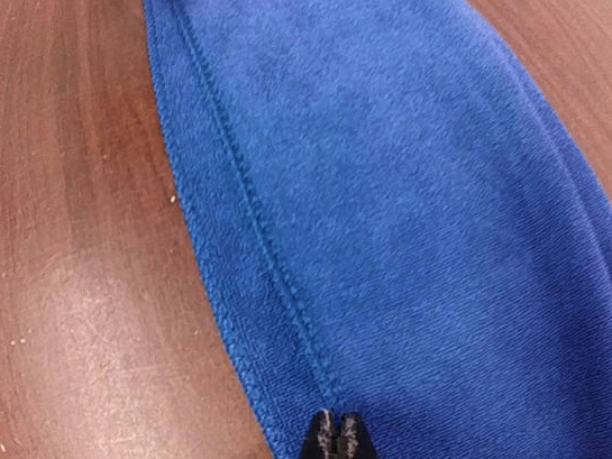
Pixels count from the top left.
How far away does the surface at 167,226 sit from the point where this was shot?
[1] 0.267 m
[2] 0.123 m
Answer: [2] 0.123 m
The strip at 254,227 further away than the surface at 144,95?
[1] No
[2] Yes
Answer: [1] No
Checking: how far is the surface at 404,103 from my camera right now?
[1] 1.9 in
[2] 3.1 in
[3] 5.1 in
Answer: [3] 5.1 in
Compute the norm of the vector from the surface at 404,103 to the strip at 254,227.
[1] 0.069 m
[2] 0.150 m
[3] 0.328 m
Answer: [1] 0.069 m
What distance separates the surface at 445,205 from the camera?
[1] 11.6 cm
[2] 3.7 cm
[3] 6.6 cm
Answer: [1] 11.6 cm
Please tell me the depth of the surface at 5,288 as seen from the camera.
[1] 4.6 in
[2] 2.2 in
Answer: [1] 4.6 in
